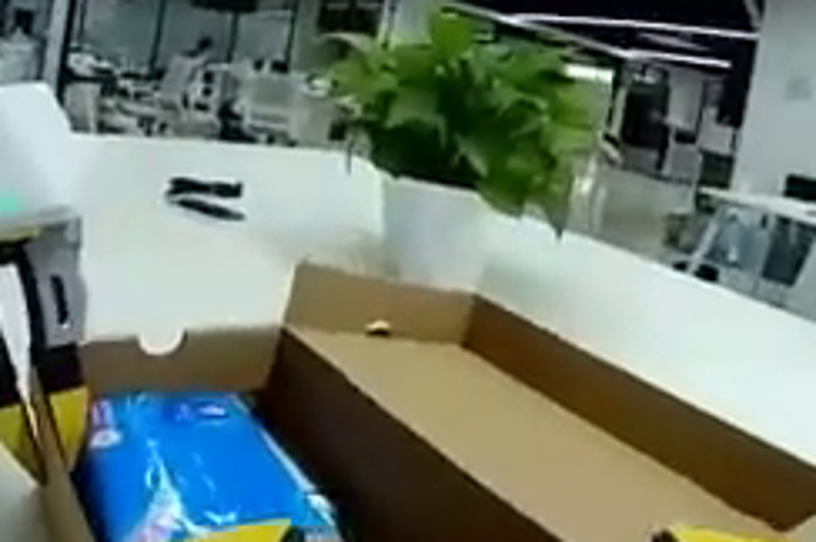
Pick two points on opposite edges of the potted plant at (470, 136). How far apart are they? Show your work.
Physical span: about 26.2 cm
Edge pixels: (381, 170), (582, 96)
Span in the image = sqrt((582 - 381)^2 + (170 - 96)^2) = 214 px
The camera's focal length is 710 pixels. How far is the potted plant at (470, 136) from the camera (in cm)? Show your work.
Depth = focal length * physical span / span in the image = 710 * 26.2 / 214 = 86.9 cm
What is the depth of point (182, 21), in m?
5.039
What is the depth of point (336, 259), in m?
0.932
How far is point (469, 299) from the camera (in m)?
0.512
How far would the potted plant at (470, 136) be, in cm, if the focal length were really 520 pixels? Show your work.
Depth = focal length * physical span / span in the image = 520 * 26.2 / 214 = 63.7 cm
